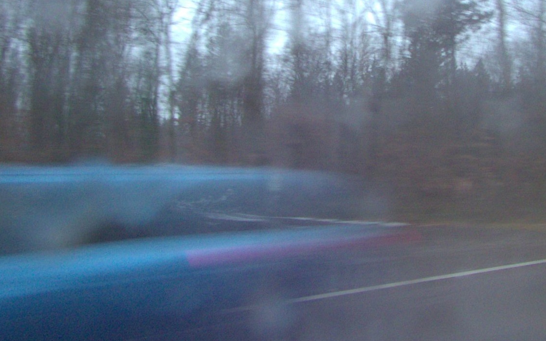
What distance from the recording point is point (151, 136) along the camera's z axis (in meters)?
18.4

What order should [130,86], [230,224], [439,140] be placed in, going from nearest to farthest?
[230,224] < [130,86] < [439,140]

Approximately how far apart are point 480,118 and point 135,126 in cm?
1598

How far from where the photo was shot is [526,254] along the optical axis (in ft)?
23.8

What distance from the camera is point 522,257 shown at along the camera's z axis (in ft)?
23.8

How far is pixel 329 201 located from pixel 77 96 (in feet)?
58.6

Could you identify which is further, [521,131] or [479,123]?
[521,131]

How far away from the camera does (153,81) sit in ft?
60.6

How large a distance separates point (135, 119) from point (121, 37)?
12.1 feet

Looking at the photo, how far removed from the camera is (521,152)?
2331 centimetres

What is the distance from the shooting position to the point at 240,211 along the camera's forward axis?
3.20 m

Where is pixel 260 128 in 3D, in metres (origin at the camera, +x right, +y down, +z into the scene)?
(-0.60, -2.06, 24.31)

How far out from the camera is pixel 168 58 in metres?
19.3

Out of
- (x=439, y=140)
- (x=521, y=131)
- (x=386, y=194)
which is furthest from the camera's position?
(x=521, y=131)

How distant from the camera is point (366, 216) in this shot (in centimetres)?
346

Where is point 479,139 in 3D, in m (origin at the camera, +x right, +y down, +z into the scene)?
(10.52, -1.49, 23.51)

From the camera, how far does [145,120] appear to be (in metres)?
18.3

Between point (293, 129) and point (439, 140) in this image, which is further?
point (439, 140)

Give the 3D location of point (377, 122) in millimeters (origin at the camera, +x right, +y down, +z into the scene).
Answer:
(10430, -4604, 46799)

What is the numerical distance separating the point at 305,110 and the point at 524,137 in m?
11.5

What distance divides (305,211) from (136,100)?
51.8 feet

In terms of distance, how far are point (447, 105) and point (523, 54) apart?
4.62 meters

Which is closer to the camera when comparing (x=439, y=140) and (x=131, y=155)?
(x=131, y=155)
